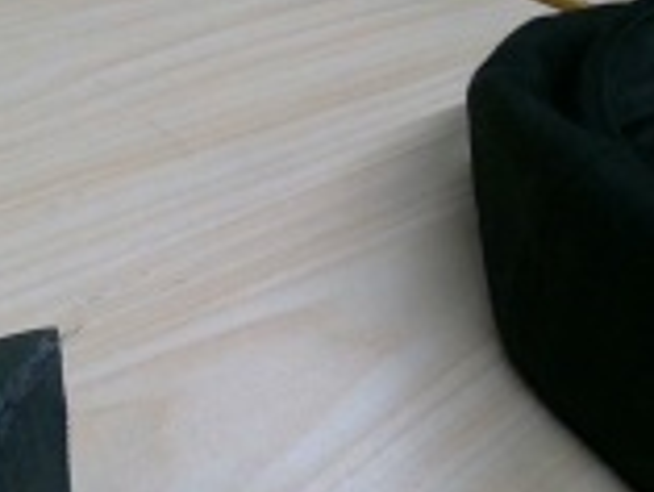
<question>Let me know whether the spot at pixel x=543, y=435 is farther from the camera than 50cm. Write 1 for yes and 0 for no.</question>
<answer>0</answer>
